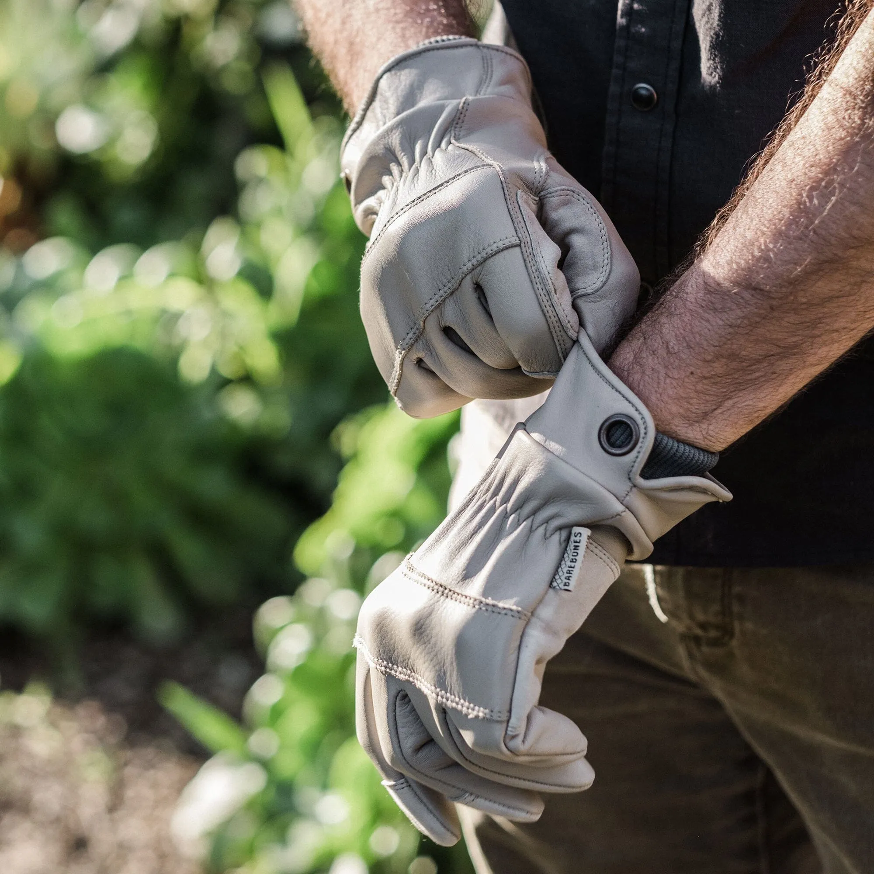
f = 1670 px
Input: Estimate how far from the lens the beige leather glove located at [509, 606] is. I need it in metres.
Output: 0.775 metres.
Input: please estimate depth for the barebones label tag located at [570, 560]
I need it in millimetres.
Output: 782 millimetres.
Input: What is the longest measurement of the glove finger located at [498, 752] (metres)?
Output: 0.097 metres.
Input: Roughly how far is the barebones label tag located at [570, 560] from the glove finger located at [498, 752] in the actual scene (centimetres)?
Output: 9.5 centimetres.
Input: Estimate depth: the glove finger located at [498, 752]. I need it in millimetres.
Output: 775 millimetres.
